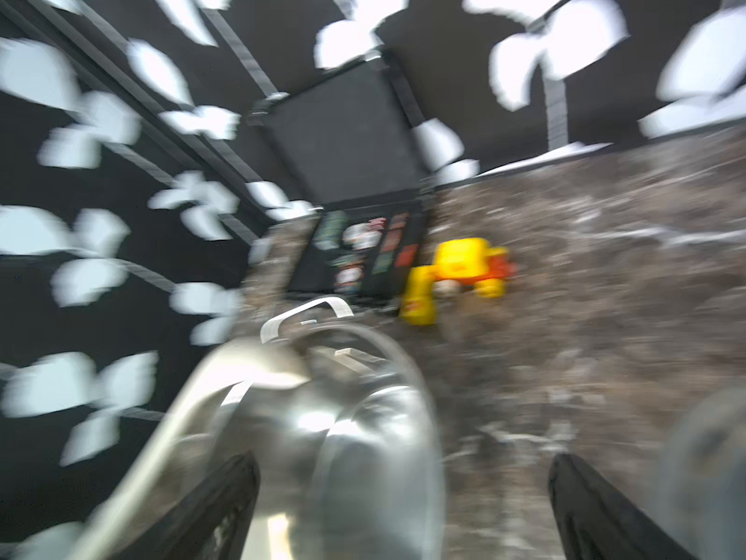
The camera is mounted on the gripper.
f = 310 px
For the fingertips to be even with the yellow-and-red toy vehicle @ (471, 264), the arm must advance 31 cm.
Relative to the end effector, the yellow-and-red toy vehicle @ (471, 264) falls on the right.
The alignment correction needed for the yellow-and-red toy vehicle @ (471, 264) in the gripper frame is 9 cm right and 7 cm down.
